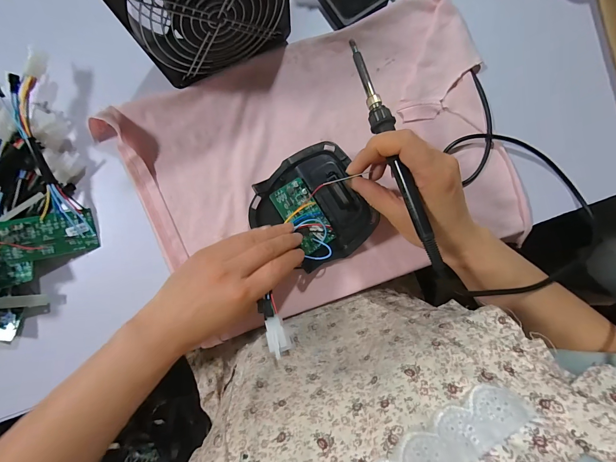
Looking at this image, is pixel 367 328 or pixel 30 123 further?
pixel 30 123

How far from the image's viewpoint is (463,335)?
0.21 m

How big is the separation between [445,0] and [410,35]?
1.93 inches

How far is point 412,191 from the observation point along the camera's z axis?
237 mm

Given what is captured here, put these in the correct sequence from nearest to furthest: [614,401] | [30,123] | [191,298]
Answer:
[614,401] → [191,298] → [30,123]

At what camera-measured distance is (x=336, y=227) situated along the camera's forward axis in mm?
327

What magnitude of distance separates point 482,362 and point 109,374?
287 millimetres

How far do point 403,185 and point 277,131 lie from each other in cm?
17.2

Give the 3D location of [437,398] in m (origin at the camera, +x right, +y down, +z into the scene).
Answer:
(0.081, 0.104, 0.179)

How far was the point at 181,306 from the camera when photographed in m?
0.25

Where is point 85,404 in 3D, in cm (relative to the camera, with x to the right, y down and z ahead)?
(-17.8, 13.9, 23.0)

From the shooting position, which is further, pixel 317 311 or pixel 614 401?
pixel 317 311

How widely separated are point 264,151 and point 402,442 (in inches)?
11.55

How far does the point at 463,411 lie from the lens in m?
0.17

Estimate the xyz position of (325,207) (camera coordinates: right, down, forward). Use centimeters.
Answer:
(2.1, -2.7, 33.0)

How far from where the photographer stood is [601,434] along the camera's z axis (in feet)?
0.48

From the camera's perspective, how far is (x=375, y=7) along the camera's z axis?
0.34 m

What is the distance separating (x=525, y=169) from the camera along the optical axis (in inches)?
13.33

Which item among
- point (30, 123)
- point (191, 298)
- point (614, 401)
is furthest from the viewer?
point (30, 123)

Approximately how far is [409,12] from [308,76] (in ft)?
0.47

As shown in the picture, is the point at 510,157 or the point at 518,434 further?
the point at 510,157

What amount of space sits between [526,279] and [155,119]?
42.5 cm

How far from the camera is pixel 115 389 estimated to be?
23.8 centimetres
